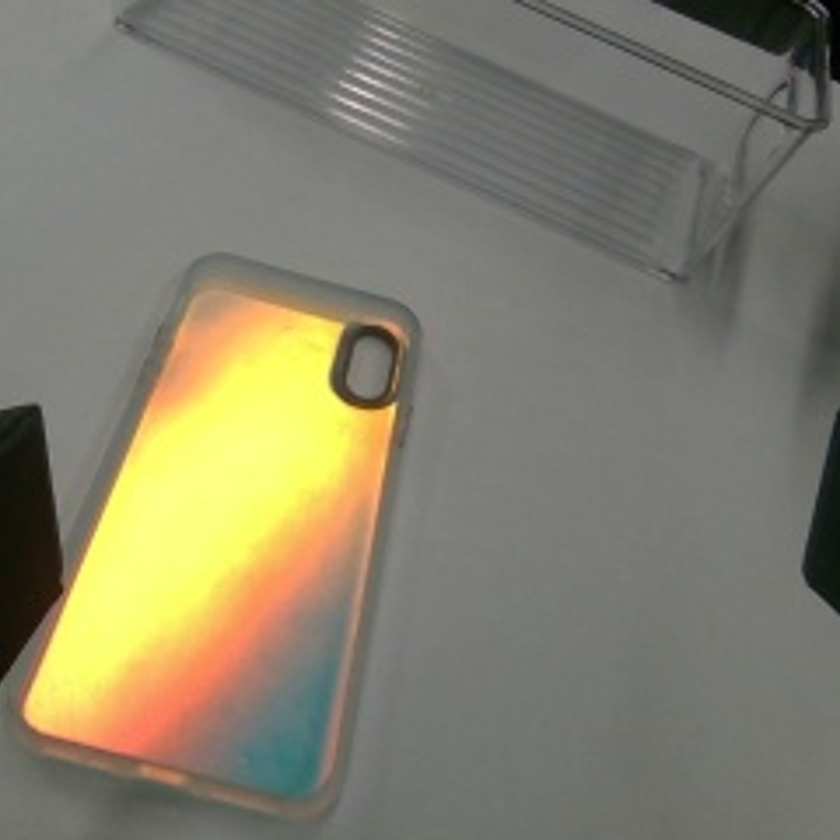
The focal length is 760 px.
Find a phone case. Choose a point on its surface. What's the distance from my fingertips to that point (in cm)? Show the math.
Where the fingertips would meet: at (417, 433), depth ≈ 11.2 cm
Phone case: at (225, 533), depth ≈ 19.4 cm
Forward = object depth − fingertip depth = 19.4 − 11.2 = 8.2 cm
Right of the fingertips ≈ -4.2 cm
Down from the fingertips ≈ 2.7 cm
Distance = √(forward² + right² + down²) = √(8.2² + (-4.2)² + 2.7²) = 9.6 cm
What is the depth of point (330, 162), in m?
0.282
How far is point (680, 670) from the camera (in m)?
0.200
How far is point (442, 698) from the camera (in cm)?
18.3
